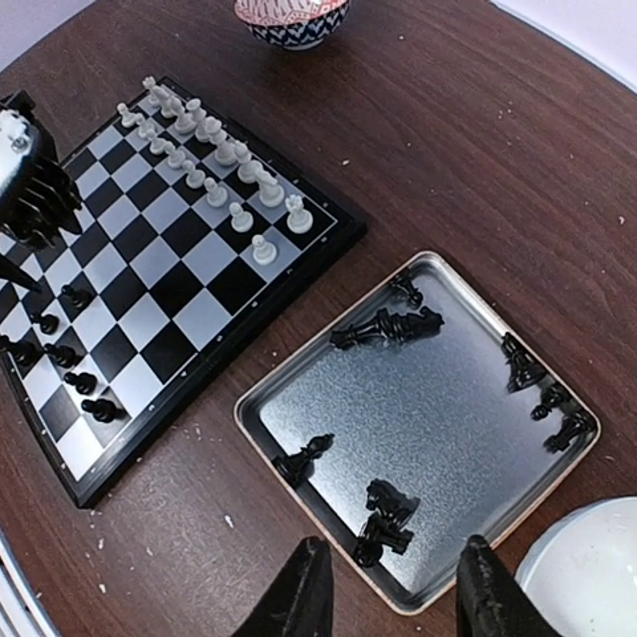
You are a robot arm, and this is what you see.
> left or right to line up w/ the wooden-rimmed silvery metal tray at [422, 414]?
right
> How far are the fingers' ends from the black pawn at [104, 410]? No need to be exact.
25 cm
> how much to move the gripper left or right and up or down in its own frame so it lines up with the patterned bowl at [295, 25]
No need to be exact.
8 cm to the left, 19 cm up
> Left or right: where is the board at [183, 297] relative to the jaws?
left
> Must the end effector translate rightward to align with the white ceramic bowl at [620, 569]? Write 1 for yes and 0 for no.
1
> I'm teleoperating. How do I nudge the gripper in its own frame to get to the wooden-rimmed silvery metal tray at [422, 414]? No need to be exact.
2 cm to the right, 8 cm down, 16 cm forward
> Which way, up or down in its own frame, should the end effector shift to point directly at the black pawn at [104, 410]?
down
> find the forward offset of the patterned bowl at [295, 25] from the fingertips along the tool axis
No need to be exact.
35 cm
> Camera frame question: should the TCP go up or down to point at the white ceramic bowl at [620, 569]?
down
